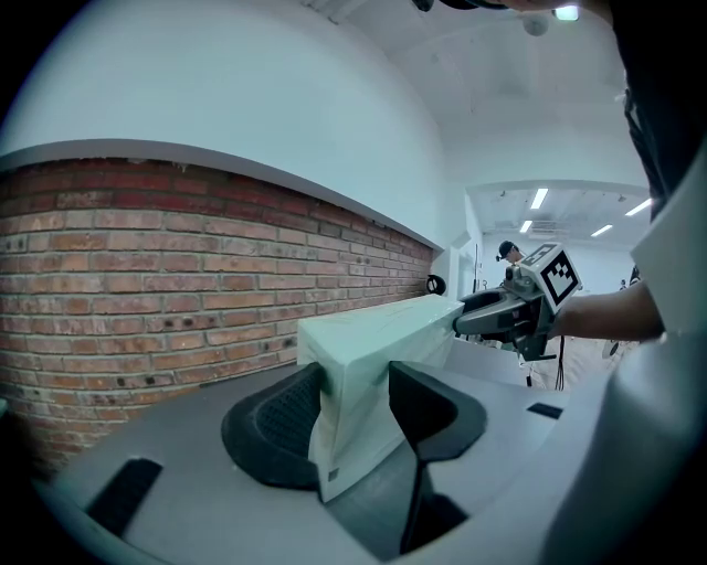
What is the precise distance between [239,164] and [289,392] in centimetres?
56.5

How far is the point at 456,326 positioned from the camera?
0.594ft

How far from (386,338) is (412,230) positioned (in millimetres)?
1035

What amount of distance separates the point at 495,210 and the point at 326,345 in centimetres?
543.5

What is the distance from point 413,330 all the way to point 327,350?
0.211 ft

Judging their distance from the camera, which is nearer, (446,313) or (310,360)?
(310,360)

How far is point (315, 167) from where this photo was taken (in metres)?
0.492

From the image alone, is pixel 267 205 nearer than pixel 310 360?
No

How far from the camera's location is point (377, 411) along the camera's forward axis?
107 mm

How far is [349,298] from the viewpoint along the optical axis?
842 mm

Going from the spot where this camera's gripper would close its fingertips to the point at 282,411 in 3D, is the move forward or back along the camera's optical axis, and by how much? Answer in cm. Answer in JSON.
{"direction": "back", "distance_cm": 5.2}

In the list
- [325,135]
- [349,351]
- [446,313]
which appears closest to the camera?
[349,351]

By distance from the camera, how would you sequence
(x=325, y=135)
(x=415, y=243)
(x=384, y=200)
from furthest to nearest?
(x=415, y=243), (x=384, y=200), (x=325, y=135)

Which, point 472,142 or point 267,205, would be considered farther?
point 472,142

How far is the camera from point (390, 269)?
1.096m

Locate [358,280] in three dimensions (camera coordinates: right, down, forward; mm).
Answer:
(16, 0, 883)

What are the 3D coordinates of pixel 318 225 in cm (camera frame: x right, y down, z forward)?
(-15.7, -23.6, 68.3)

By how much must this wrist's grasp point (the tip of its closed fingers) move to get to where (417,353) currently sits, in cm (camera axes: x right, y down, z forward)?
(4.2, 0.6, 1.5)

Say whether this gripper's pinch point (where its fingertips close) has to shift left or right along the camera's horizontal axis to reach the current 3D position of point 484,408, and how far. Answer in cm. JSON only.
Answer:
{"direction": "right", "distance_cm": 3.9}

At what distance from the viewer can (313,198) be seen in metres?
0.648

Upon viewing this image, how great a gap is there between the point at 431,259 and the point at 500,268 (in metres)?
4.899

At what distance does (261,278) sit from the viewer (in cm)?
53.0

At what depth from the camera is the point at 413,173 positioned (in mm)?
1002

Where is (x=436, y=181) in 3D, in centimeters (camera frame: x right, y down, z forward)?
(77.2, -94.6, 135.9)

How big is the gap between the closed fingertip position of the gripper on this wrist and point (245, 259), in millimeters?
542

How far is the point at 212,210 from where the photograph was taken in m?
0.396

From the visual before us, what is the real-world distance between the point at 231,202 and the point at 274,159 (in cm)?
19.5
